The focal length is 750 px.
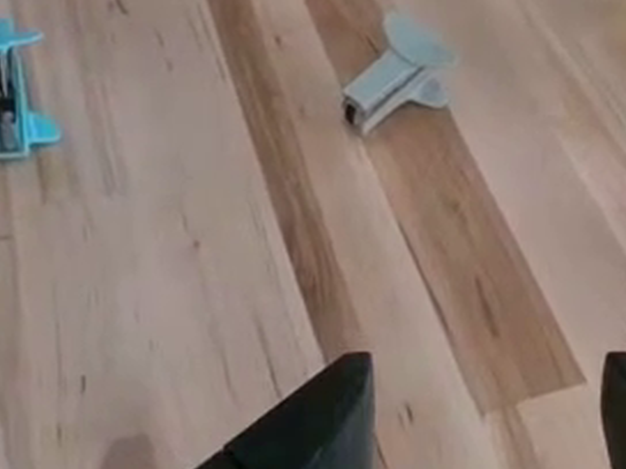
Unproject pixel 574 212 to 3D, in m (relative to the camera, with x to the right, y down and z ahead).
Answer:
(0.109, -0.009, 0.298)

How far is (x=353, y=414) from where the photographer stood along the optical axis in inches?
3.39

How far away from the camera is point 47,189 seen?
0.930 ft

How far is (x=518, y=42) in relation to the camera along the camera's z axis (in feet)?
1.178

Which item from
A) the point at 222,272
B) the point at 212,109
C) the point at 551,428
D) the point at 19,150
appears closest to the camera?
the point at 551,428

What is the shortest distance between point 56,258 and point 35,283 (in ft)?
0.037

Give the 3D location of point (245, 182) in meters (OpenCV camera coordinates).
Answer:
(-0.025, -0.020, 0.293)

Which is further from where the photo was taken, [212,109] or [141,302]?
[212,109]

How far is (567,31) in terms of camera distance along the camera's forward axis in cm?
36.8

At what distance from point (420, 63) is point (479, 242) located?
79 millimetres

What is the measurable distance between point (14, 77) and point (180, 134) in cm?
6.3

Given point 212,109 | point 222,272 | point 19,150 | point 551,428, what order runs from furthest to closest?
1. point 212,109
2. point 19,150
3. point 222,272
4. point 551,428

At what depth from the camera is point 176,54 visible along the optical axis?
33.1cm

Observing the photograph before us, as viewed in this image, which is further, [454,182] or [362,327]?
[454,182]

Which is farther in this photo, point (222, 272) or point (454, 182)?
point (454, 182)

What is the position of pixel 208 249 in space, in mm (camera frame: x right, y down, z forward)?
(-36, 5, 274)

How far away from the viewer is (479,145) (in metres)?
0.316

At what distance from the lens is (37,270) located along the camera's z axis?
26.4 cm

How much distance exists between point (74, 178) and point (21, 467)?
10.7 centimetres

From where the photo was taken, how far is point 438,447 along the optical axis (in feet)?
0.774

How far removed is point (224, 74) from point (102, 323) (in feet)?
0.408

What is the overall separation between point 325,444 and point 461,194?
0.766 ft

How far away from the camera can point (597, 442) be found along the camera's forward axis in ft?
0.787
